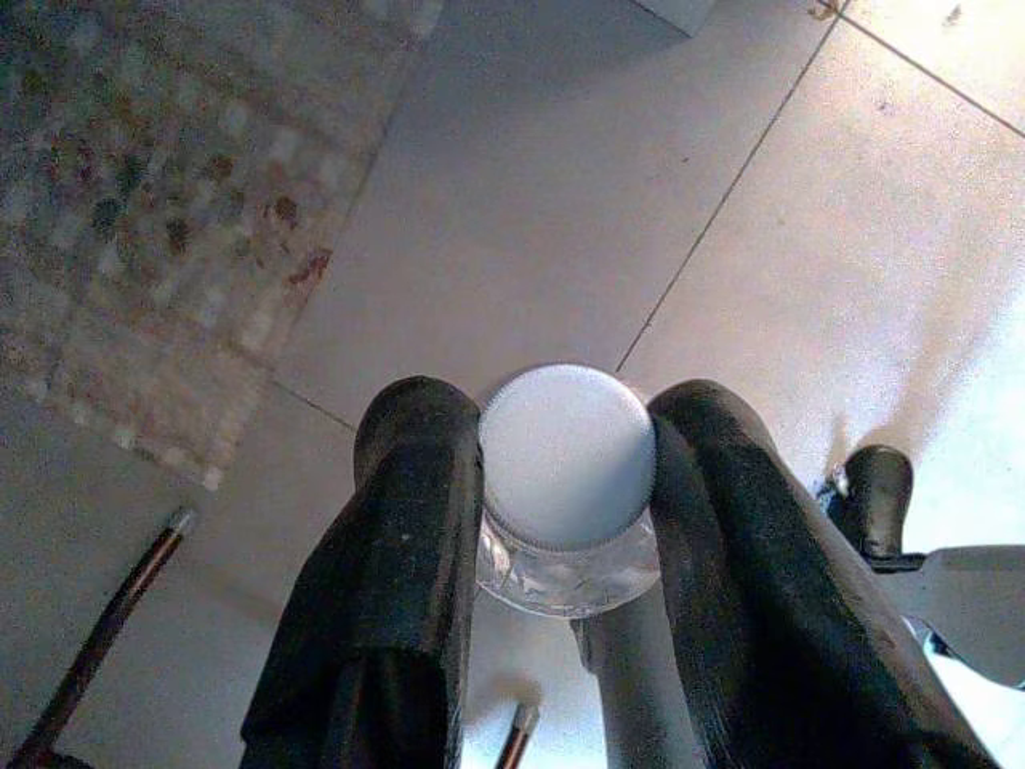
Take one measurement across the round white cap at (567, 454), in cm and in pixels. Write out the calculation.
Physical size ≈ 2.8 cm
Endpoints: (567, 364), (567, 550)
Size in the image = 550 − 364 = 186 px
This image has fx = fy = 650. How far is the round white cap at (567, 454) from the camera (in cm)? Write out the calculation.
Depth = focal length × physical size / size in the image = 650 × 2.8 / 186 = 9.8 cm
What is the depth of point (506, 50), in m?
0.604
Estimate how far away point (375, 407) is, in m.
0.108
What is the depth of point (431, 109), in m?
0.617
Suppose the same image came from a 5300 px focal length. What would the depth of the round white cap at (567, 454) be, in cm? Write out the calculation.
Depth = focal length × physical size / size in the image = 5300 × 2.8 / 186 = 79.8 cm
